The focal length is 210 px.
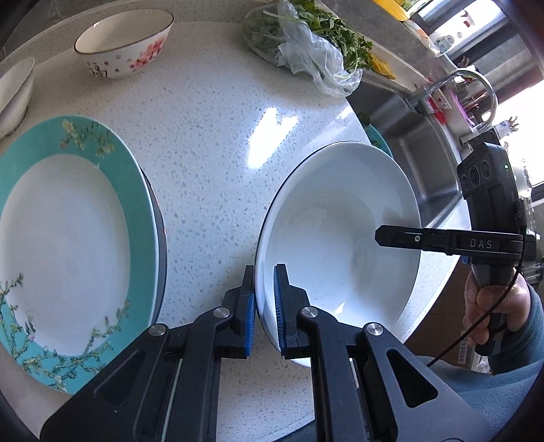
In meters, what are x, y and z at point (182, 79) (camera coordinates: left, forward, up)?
(0.104, 0.206, 0.175)

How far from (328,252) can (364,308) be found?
6.9cm

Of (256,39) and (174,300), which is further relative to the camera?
(256,39)

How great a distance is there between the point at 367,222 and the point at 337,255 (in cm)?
4.4

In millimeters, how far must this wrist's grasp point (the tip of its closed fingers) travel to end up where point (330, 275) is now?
76

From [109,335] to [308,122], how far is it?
1.046ft

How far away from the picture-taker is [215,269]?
17.6cm

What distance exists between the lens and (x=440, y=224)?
43.4cm

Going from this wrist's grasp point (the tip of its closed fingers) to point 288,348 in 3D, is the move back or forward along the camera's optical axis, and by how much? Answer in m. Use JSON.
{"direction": "back", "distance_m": 0.066}

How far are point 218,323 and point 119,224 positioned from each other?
11.4 cm

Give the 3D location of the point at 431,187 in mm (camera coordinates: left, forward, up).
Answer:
(-775, 756, 149)

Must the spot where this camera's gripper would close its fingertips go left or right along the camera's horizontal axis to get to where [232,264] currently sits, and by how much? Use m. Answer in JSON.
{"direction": "left", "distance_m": 0.029}

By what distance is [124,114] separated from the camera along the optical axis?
17.0cm

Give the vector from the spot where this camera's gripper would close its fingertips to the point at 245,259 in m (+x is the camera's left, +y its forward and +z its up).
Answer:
(0.018, 0.058, -0.001)

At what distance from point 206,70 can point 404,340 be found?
508 mm

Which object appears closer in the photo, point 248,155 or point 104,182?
point 104,182

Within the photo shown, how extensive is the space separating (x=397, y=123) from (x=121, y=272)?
0.967m

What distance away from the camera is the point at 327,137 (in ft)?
0.884

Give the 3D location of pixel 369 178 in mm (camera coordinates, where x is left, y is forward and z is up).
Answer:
(-88, 163, 35)

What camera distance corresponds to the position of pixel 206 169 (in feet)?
0.636

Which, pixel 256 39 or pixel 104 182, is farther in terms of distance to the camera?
pixel 256 39

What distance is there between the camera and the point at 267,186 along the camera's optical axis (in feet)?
0.703

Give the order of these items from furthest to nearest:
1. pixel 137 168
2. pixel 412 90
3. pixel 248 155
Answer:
pixel 412 90 → pixel 248 155 → pixel 137 168

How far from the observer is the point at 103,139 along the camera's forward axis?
118 millimetres

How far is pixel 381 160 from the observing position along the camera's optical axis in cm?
14.9

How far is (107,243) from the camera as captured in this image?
12.4cm

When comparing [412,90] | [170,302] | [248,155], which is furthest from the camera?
[412,90]
